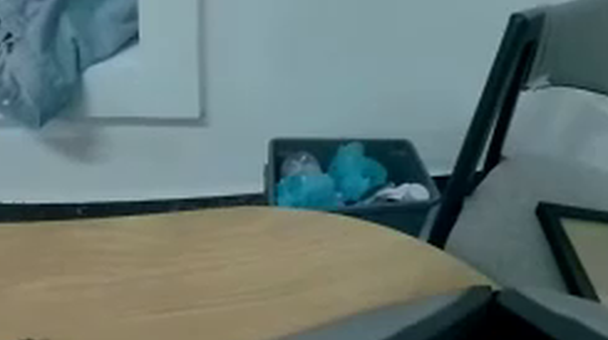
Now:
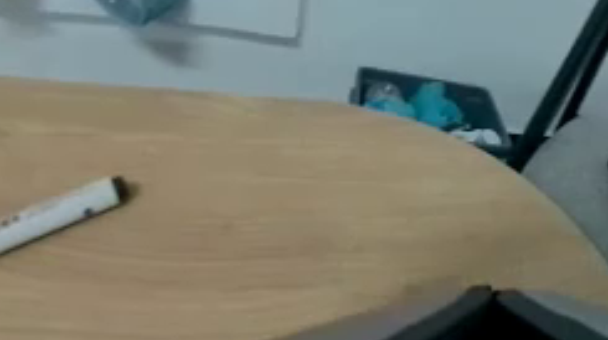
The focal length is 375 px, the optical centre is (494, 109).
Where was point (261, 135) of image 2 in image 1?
[165, 261]
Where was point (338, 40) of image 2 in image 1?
[245, 113]
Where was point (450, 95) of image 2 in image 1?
[370, 153]
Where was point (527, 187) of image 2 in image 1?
[452, 263]
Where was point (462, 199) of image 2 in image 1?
[386, 293]
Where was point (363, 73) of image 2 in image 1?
[276, 145]
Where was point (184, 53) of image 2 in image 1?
[88, 147]
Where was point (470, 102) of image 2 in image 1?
[392, 157]
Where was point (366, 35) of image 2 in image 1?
[272, 104]
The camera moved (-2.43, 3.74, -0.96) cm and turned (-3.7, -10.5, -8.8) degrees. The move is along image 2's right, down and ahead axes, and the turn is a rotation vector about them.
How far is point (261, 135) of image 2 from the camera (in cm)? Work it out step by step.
Match in image 1: (165, 261)
Lens distortion: too large to triangulate
Depth by eye: about 24.8 cm
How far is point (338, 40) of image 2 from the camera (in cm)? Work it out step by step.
Match in image 1: (245, 113)
Lens distortion: too large to triangulate
Depth by eye: about 68.3 cm
